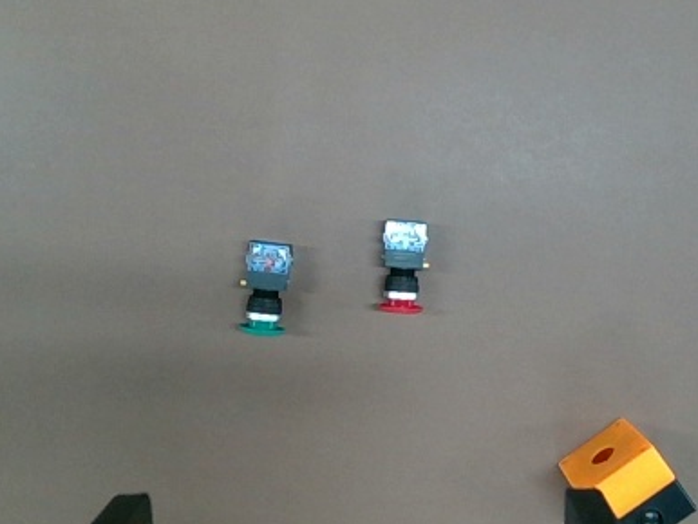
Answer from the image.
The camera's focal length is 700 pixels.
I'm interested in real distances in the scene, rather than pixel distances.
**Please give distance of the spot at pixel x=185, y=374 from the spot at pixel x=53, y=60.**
29.0 centimeters

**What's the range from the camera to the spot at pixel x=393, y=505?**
62.9 centimeters

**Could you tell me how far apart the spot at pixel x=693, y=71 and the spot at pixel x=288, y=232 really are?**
37.5 centimeters

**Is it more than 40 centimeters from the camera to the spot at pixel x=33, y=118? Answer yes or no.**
yes

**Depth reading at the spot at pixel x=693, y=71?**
57.4 centimeters

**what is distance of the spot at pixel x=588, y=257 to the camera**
59.6 centimeters

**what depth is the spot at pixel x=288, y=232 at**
60.9 centimeters

